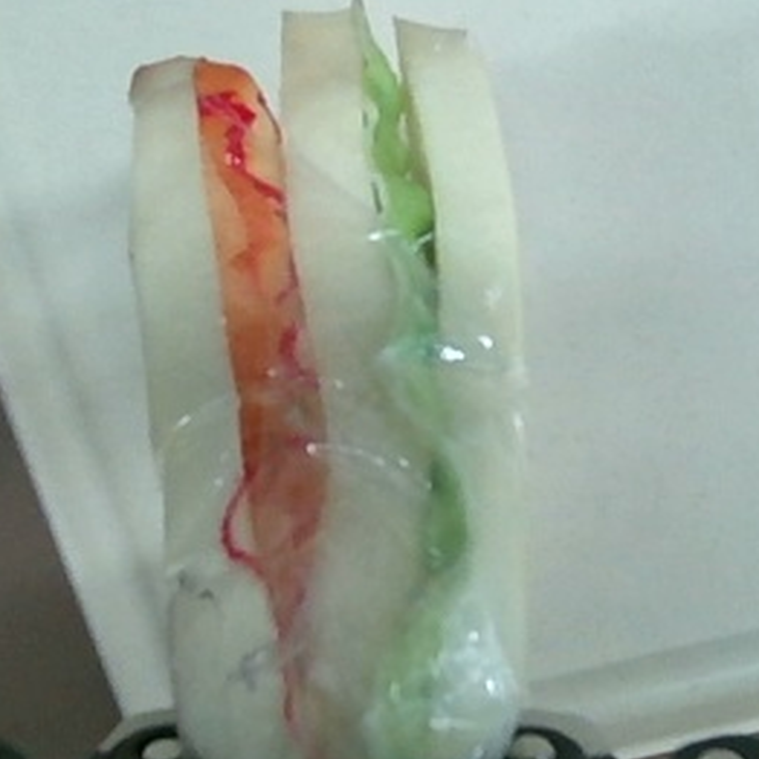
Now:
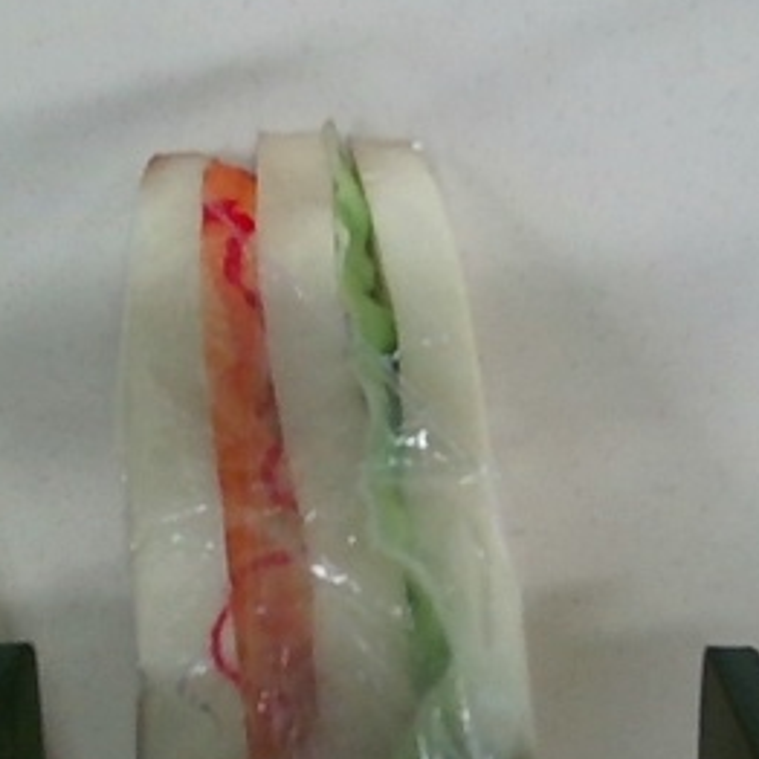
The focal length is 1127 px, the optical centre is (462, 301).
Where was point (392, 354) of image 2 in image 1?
[427, 235]
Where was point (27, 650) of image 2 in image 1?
on the gripper
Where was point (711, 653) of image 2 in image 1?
on the gripper
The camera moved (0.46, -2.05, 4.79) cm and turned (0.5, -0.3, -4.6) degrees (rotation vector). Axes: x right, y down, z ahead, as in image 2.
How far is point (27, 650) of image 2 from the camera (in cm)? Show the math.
Match in image 1: it moves with the camera, so can't triangulate
Depth: about 14.6 cm
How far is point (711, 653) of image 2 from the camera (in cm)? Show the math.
Match in image 1: it moves with the camera, so can't triangulate
Depth: about 14.3 cm
